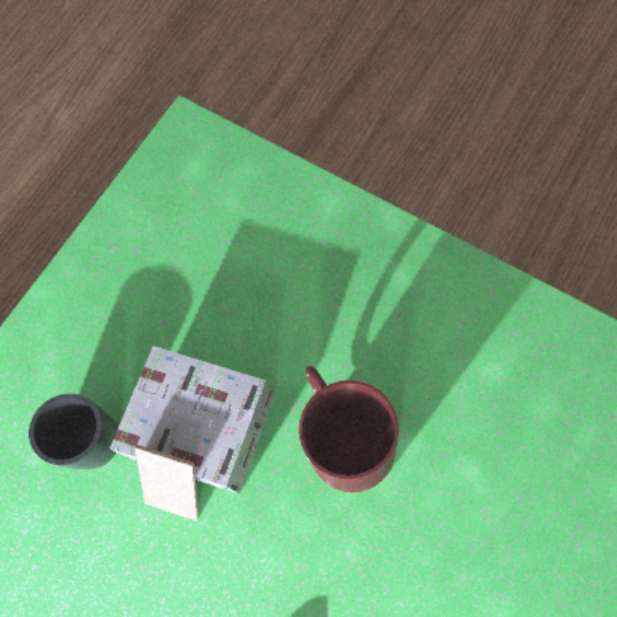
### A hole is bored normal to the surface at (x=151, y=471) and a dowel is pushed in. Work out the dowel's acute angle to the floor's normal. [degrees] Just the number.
62

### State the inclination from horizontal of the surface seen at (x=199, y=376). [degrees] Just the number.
0

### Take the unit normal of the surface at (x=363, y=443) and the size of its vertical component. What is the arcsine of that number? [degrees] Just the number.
90

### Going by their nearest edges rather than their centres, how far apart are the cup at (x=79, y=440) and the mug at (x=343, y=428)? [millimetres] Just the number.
193

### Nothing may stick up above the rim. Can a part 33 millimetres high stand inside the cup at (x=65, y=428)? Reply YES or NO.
YES

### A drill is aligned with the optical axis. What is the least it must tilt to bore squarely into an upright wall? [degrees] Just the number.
68

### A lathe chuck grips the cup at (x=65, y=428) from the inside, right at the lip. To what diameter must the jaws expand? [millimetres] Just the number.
60

